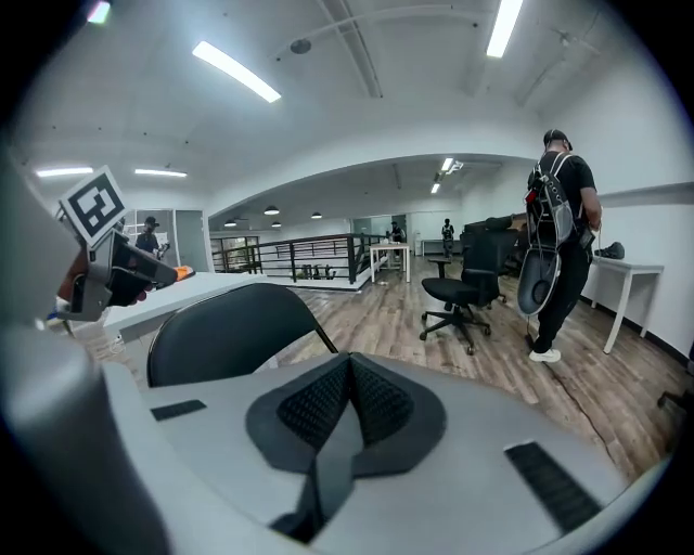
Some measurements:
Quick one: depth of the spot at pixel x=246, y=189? ~3.47 metres
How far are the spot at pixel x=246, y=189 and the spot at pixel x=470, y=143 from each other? ~4.73 metres
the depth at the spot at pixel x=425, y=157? ~2.18 metres
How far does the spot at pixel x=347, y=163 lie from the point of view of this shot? ~2.53 metres
